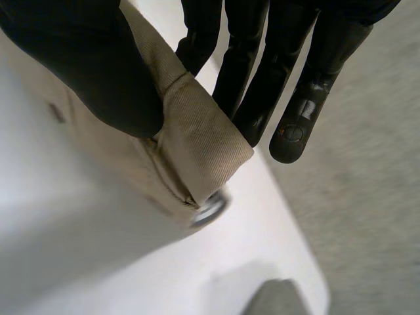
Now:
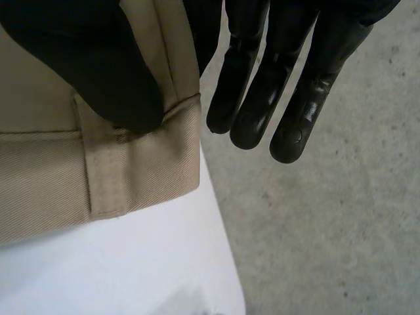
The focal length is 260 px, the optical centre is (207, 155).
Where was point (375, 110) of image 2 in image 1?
[408, 101]
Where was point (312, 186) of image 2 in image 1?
[364, 177]
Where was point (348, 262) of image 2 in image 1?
[417, 241]
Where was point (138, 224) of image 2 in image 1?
[220, 217]
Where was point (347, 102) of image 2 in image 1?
[379, 100]
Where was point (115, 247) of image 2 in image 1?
[208, 229]
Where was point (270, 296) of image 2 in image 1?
[350, 279]
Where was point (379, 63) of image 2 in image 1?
[401, 61]
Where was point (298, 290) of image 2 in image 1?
[374, 271]
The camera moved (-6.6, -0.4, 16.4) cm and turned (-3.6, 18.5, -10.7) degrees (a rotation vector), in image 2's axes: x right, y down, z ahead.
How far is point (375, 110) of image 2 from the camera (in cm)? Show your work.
Same point in image 1: (408, 101)
Lens distortion: small
Corrected for the turn = (408, 101) rotated by (3.6, -18.5, 10.7) degrees = (306, 120)
Shift in x = 306 - 375 = -69 px
Pixels from centre = 306 - 207 = 99 px
Depth = (focal length · move right - pixels from centre · move ahead) / shift = (260 · (-6.6) - 99 · 16.4) / (-69) = (-1716 - 1623.6) / (-69) = -3339.6 / (-69) = 48.4 cm
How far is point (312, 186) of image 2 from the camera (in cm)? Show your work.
Same point in image 1: (364, 177)
Lens distortion: small
Corrected for the turn = (364, 177) rotated by (3.6, -18.5, 10.7) degrees = (261, 177)
Shift in x = 261 - 312 = -51 px
Pixels from centre = 261 - 207 = 54 px
Depth = (focal length · move right - pixels from centre · move ahead) / shift = (260 · (-6.6) - 54 · 16.4) / (-51) = (-1716 - 885.6) / (-51) = -2601.6 / (-51) = 51.0 cm
